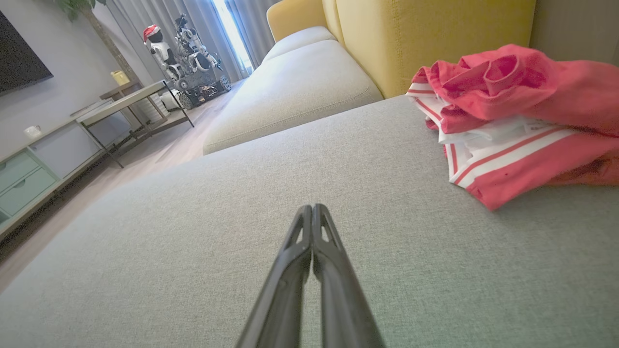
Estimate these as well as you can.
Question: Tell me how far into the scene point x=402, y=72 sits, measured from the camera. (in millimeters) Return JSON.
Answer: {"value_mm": 551}

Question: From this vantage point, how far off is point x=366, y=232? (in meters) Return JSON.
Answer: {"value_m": 0.218}

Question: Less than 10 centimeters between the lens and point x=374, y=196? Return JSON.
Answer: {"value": false}

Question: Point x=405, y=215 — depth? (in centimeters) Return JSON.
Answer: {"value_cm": 21.8}

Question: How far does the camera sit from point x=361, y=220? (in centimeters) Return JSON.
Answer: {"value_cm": 22.9}

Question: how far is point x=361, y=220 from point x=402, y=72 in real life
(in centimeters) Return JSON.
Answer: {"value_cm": 47.5}

